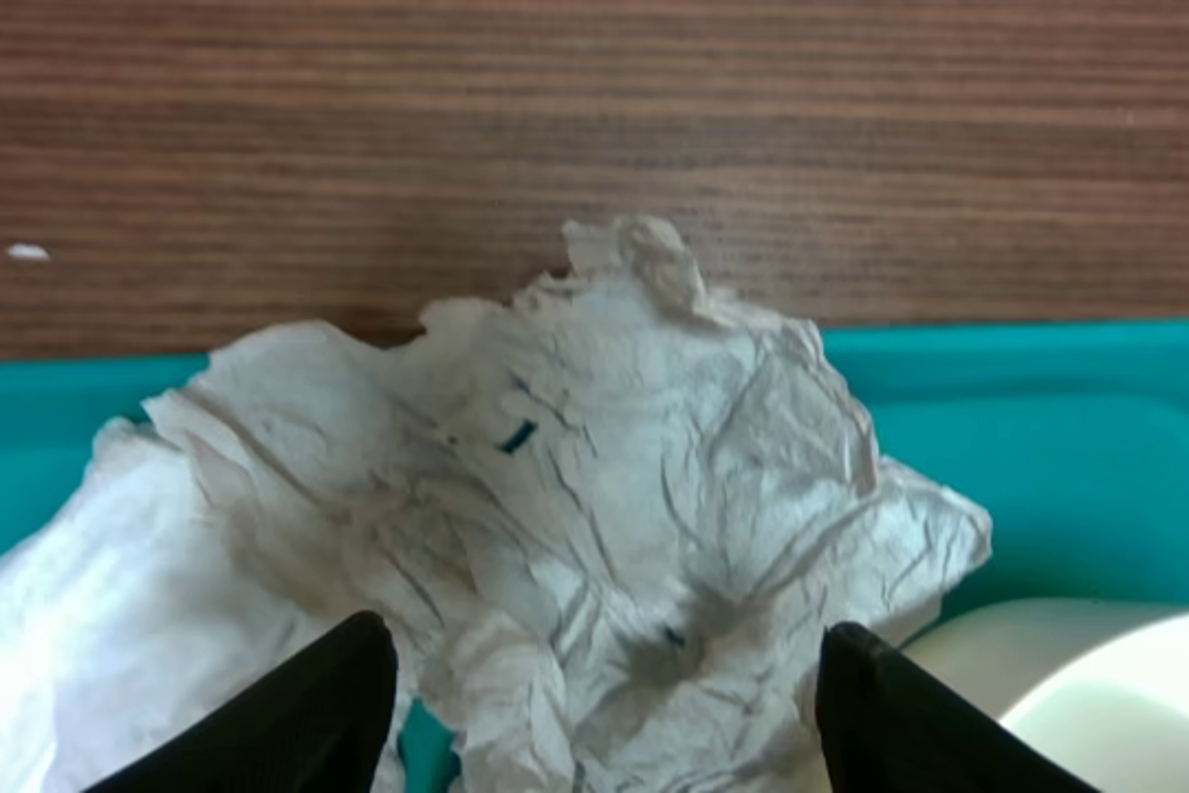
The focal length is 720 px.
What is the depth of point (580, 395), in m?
0.126
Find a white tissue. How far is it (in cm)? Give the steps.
Location: (580, 483)
Edge pixels: (69, 505), (974, 505)
Apparent size = 974 - 69 = 905 px
Actual size ~ 15.4 cm
Distance from the camera = focal length * actual size / apparent size = 720 * 15.4 / 905 = 12.3 cm
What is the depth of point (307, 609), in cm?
11.7
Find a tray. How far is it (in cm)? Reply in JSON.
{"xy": [1119, 430], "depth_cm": 14.8}
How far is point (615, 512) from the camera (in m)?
0.126
